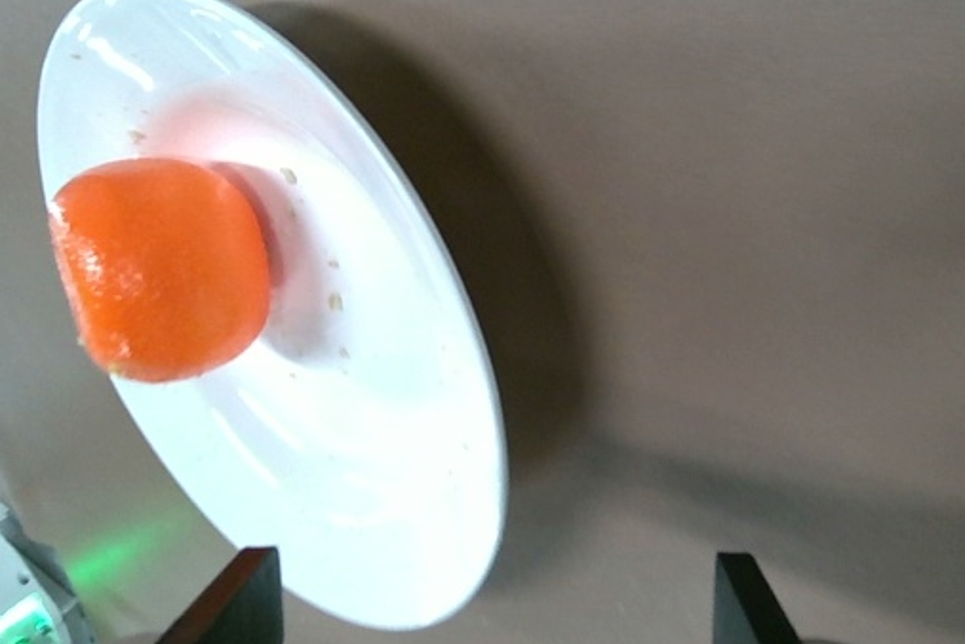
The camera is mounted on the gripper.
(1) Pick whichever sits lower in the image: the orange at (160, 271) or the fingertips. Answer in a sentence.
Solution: In the image, the fingertips appear lower than the orange at (160, 271).
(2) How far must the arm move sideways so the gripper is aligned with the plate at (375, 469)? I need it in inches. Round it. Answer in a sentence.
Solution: Lining my fingers up with the plate at (375, 469) takes a sideways move of 2 in to the left.
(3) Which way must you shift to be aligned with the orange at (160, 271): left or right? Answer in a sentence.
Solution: Measured against the claw, the orange at (160, 271) lies left.
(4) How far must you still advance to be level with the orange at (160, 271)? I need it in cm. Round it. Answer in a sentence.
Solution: Only counting the approach direction, the orange at (160, 271) is forward of the fingertip plane by 5 cm.
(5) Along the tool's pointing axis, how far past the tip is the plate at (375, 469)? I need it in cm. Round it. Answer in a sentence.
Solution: Projected onto the approach axis, the distance from the fingertips to the plate at (375, 469) comes to 9 cm.
